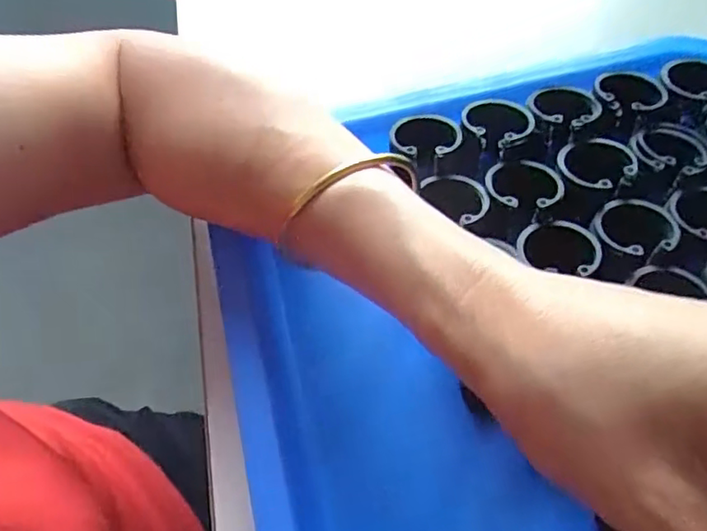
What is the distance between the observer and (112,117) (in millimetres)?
254

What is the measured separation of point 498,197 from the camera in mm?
281

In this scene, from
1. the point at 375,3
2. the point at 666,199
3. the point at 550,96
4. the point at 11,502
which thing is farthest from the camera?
the point at 375,3

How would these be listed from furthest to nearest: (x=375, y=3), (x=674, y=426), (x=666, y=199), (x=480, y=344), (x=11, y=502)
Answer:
(x=375, y=3) > (x=666, y=199) > (x=11, y=502) > (x=480, y=344) > (x=674, y=426)

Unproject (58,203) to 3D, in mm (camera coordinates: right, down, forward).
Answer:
(-130, -27, 265)

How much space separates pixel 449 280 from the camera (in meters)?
0.176

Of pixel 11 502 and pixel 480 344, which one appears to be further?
pixel 11 502

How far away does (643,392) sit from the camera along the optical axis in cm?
13.9

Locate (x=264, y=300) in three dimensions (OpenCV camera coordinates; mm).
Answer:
(-41, 16, 276)

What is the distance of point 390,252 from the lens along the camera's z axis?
18.9 cm

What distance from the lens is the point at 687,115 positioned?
308 millimetres

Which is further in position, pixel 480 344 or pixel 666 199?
pixel 666 199

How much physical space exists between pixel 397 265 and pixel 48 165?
0.152 m

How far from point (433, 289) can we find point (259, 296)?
120mm

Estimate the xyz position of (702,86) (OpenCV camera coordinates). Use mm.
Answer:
(181, -93, 312)

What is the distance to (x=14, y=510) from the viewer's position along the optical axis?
19.2cm

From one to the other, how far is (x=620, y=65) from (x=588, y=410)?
245 millimetres

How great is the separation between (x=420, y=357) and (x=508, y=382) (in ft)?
0.398

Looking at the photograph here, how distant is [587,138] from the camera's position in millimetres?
303

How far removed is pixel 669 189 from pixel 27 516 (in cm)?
29.7

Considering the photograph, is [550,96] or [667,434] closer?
[667,434]

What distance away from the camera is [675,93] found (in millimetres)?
310

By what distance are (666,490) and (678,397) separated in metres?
0.021
